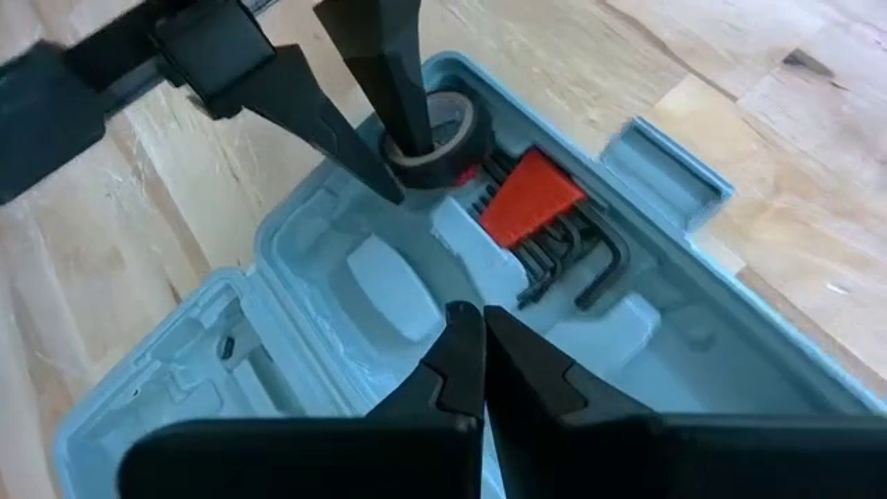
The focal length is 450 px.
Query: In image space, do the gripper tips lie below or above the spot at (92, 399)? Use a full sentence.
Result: The gripper tips appear above the spot at (92, 399) in the picture.
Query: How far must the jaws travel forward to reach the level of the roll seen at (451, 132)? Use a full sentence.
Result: For the fingertips to be even with the roll seen at (451, 132), the arm must advance 3.5 in.
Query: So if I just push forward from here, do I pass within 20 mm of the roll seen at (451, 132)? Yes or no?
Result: No.
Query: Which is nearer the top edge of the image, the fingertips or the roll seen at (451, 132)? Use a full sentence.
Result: The roll seen at (451, 132) is closer to the top edge than the fingertips.
